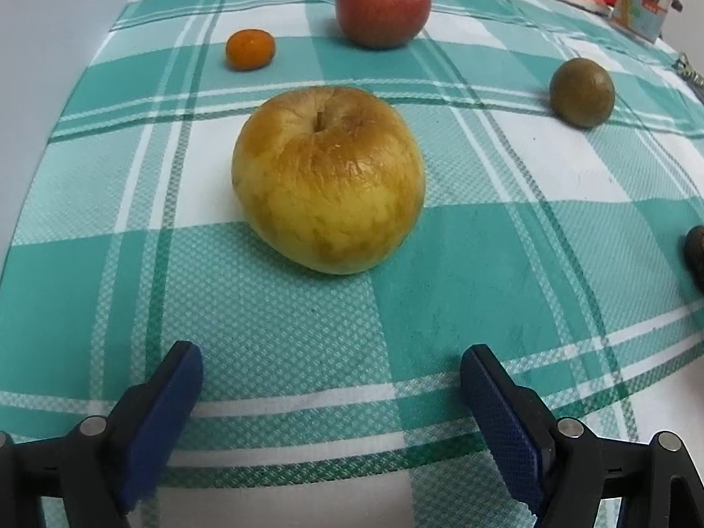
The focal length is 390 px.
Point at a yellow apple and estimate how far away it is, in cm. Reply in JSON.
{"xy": [328, 178], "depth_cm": 10.5}
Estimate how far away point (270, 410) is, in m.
0.110
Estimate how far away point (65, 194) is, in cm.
15.9
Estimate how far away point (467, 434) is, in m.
0.106
